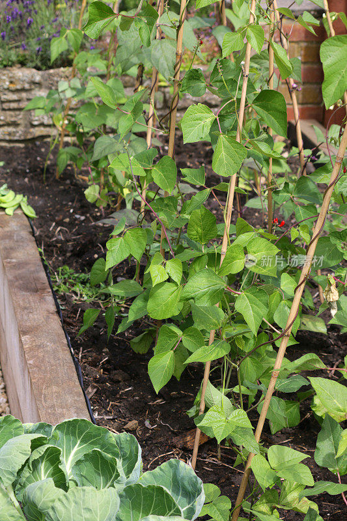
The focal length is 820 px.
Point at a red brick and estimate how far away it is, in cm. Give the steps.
Location: (301, 32)
Edge pixels: (276, 32), (325, 35)
Size in the image = √((325 − 276)² + (35 − 32)²) = 49 px
True size ≈ 20.0 cm
Distance = focal length × true size / size in the image = 820 × 20.0 / 49 = 334.7 cm
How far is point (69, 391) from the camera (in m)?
2.10
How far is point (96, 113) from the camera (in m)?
2.61
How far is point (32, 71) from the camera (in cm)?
329.5
